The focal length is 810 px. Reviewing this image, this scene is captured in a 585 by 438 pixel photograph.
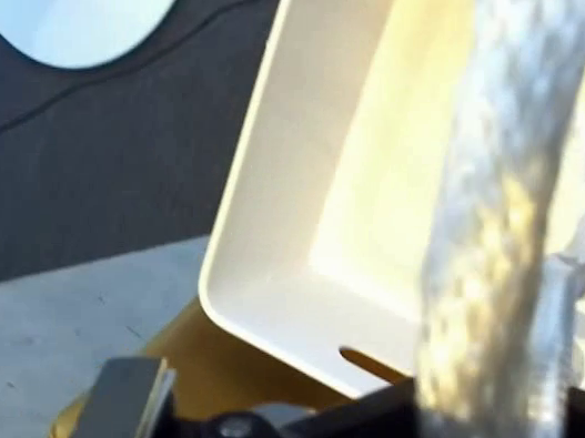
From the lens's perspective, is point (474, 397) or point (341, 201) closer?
point (474, 397)

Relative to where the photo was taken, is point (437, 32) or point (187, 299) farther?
point (187, 299)

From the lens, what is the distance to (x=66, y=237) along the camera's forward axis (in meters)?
1.762

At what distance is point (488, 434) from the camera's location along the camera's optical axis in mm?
136

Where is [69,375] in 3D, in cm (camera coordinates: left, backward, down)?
(22.3, -80.6, 15.6)

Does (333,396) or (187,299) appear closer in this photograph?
(333,396)

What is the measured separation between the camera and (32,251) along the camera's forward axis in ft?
5.919

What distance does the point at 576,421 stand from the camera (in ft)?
0.445

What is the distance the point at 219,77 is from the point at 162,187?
0.828ft

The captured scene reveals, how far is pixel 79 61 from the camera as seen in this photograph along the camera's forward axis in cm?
167.5

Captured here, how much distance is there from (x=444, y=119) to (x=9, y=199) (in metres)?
1.403

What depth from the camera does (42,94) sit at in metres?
1.747

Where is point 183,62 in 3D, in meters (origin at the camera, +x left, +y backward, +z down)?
(0.207, -1.588, -0.297)

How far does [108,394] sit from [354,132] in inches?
21.42

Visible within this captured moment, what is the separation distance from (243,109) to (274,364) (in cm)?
99.6

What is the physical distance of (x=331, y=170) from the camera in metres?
0.658

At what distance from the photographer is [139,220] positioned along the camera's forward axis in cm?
167.6

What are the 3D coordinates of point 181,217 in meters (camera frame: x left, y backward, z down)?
(0.221, -1.632, -0.001)

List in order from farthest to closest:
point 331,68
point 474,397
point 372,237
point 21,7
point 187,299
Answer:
point 21,7 → point 187,299 → point 372,237 → point 331,68 → point 474,397

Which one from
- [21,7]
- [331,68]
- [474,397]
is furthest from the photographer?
[21,7]

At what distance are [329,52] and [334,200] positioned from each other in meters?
0.141

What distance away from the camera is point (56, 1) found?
168.1 centimetres

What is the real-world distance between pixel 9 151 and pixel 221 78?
1.817 feet
